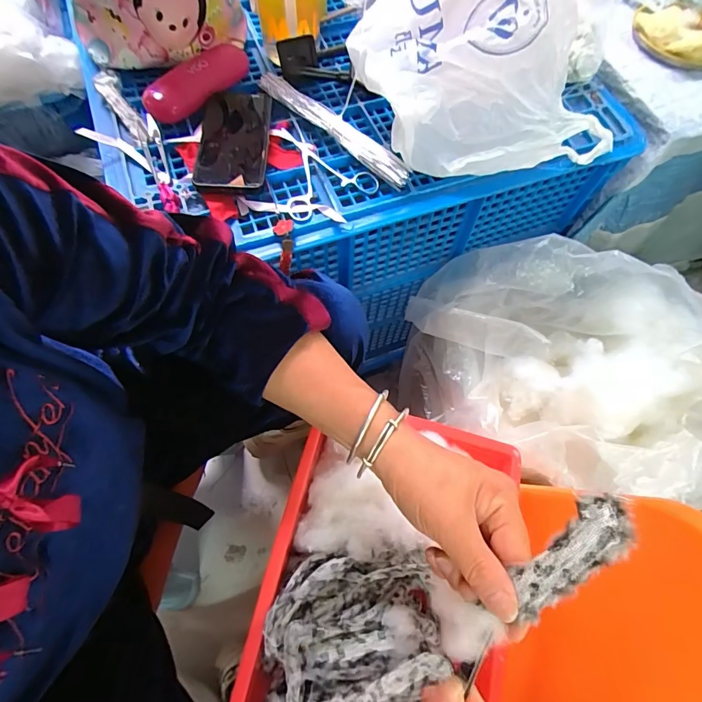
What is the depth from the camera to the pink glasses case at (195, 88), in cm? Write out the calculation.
Edge pixels: (149, 114), (243, 49)
True size across the line of sight ≈ 14.3 cm
Size in the image = sqrt((243 - 149)^2 + (114 - 49)^2) = 114 px
Focal length ≈ 410 px
Depth = focal length * true size / size in the image = 410 * 14.3 / 114 = 51.4 cm
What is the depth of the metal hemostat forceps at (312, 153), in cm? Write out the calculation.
Edge pixels: (274, 127), (373, 195)
True size across the line of sight ≈ 14.4 cm
Size in the image = sqrt((373 - 274)^2 + (195 - 127)^2) = 120 px
Depth = focal length * true size / size in the image = 410 * 14.4 / 120 = 49.2 cm
